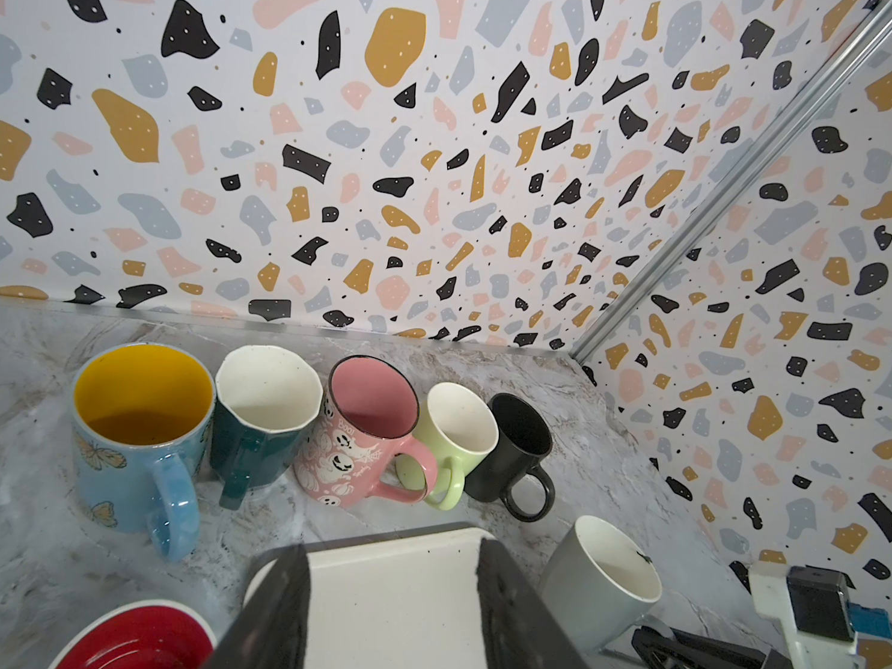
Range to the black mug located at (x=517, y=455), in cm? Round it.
The z-distance from the camera to the black mug located at (x=517, y=455) is 43 cm.
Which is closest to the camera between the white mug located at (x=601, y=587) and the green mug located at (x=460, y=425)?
Checking the white mug located at (x=601, y=587) against the green mug located at (x=460, y=425), the one with less depth is the white mug.
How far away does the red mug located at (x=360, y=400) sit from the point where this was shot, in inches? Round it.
The z-distance from the camera to the red mug located at (x=360, y=400) is 16 in.
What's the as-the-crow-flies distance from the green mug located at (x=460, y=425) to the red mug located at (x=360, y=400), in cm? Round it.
Going straight from the green mug located at (x=460, y=425) to the red mug located at (x=360, y=400) covers 12 cm.
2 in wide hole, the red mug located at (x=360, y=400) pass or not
no
